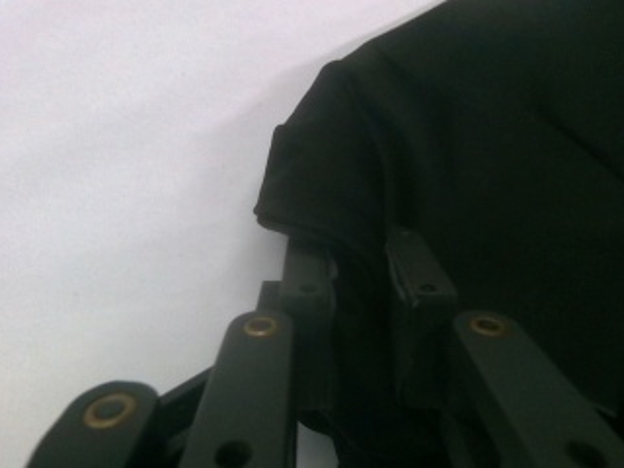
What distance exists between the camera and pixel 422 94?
4.07 inches

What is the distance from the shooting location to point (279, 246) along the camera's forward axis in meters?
0.104

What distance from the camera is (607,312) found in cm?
10.0

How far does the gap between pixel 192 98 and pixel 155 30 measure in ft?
0.077

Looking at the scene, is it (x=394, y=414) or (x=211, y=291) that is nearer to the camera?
(x=394, y=414)

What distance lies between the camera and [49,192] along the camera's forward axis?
0.355 feet

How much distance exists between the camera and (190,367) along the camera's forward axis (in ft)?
0.347

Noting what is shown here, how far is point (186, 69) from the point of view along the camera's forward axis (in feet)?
0.392

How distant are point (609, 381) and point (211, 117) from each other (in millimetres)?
120

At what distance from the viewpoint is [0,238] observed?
0.104 meters

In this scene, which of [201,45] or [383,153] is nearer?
[383,153]

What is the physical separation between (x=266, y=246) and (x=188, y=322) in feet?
0.091

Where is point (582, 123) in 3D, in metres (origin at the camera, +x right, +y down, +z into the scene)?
(0.071, -0.029, 0.111)

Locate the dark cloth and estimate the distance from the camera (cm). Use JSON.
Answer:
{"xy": [521, 176], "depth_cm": 10.3}

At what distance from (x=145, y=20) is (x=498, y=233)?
112mm

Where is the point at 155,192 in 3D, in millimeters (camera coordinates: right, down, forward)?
(-42, -11, 112)

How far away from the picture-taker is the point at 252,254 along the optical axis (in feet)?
0.367
